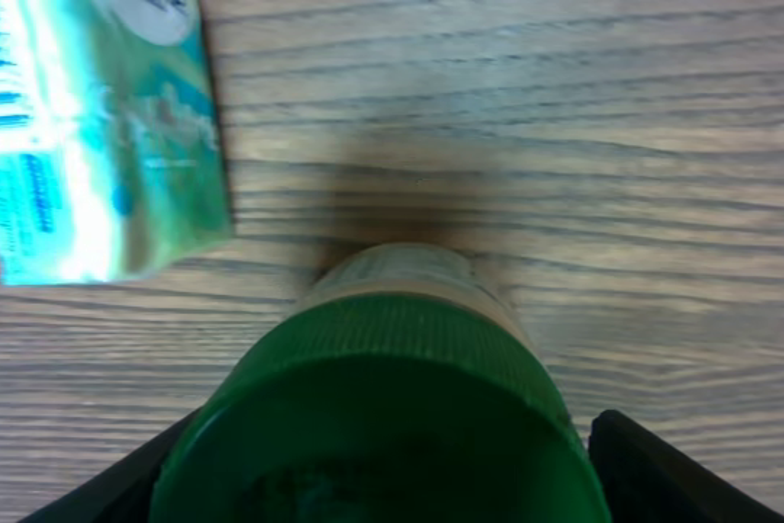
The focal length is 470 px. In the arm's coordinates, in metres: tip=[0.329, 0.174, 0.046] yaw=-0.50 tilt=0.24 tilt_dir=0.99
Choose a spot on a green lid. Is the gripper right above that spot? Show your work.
Green lid: at (385, 416)
Going straight down, the gripper lands at: (421, 337)
Error right in the picture ≈ -0.005 m
Error up in the picture ≈ 0.020 m, ignoring height (the point only appears below the landing spot because of the viewpoint)
Picture right, in the arm's axes = (cos(yaw), sin(yaw)) = (cos(-0.50), sin(-0.50)) = (0.878, -0.479)
Picture up, in the arm's axes = (-sin(yaw), cos(yaw)) = (0.479, 0.878)
Move = error right × picture right + error up × picture up = -0.005 × (0.878, -0.479) + 0.020 × (0.479, 0.878) = (0.005, 0.020) m
New position = tip + move = (0.329, 0.174) + (0.005, 0.020) = (0.334, 0.194) m
Length of the move = √(0.005² + 0.020²) = 0.021 m
Lined up (within 0.02 m)? 0.021 ≥ 0.02, so no
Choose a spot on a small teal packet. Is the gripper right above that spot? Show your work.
Small teal packet: at (90, 111)
Going straight down, the gripper lands at: (421, 337)
Error right in the picture ≈ -0.064 m
Error up in the picture ≈ 0.062 m
Picture right, in the arm's axes = (cos(yaw), sin(yaw)) = (cos(-0.50), sin(-0.50)) = (0.878, -0.479)
Picture up, in the arm's axes = (-sin(yaw), cos(yaw)) = (0.479, 0.878)
Move = error right × picture right + error up × picture up = -0.064 × (0.878, -0.479) + 0.062 × (0.479, 0.878) = (-0.026, 0.085) m
New position = tip + move = (0.329, 0.174) + (-0.026, 0.085) = (0.303, 0.259) m
Length of the move = √((-0.026)² + 0.085²) = 0.089 m
Lined up (within 0.02 m)? 0.089 ≥ 0.02, so no
